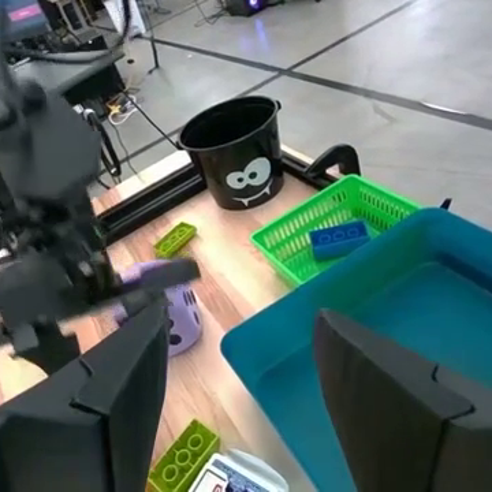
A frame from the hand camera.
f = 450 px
Query: in this photo, which way does the blue brick located at x=338, y=239 have to slide to end up at the green brick located at x=194, y=446: right or left?
Result: left
Query: Given that the black cup won't move, must the green basket located at x=353, y=200 go left or right to reach it?
Result: left
Query: With an aperture of 80 mm, is the gripper too narrow for the black cup? (yes/no)
Result: yes
Query: relative to the camera, is the black cup farther or closer than the green brick located at x=194, y=446?
Result: farther
Query: in the photo, does the green brick located at x=194, y=446 have to go down or up to get to the blue brick located at x=338, y=239?
Result: up
